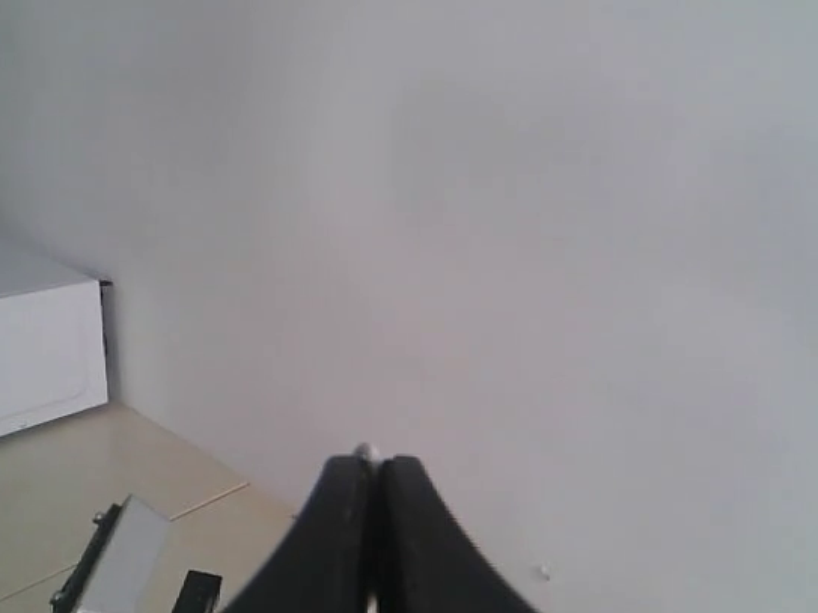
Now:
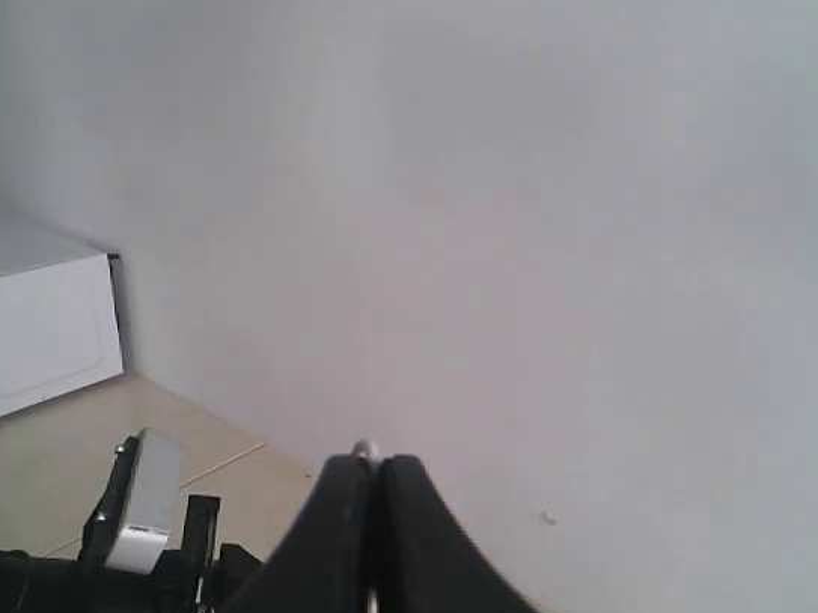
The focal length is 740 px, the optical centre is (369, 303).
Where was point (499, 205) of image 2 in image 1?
[502, 250]
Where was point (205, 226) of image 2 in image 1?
[200, 257]
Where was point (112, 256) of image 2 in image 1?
[104, 283]
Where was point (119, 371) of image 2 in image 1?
[104, 400]
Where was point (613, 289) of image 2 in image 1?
[617, 341]
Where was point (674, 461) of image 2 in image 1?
[675, 521]
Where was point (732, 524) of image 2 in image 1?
[735, 590]
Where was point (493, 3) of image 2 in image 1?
[503, 48]
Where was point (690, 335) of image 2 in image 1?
[696, 391]
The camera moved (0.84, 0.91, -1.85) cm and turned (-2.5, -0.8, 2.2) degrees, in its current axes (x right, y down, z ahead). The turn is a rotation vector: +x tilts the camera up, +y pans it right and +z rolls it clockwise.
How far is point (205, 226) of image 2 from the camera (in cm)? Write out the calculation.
Same point in image 1: (200, 257)
Lens distortion: small
With the camera's turn undone = (200, 257) rotated by (2.5, 0.8, -2.2) degrees = (208, 231)
Parallax in y = 231 - 226 = 5 px, too small to triangulate
Estimated depth ≈ 117.0 cm
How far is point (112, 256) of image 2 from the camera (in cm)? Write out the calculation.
Same point in image 1: (104, 283)
Lens distortion: small
With the camera's turn undone = (104, 283) rotated by (2.5, 0.8, -2.2) degrees = (114, 261)
Parallax in y = 261 - 256 = 5 px, too small to triangulate
Estimated depth ≈ 141.2 cm
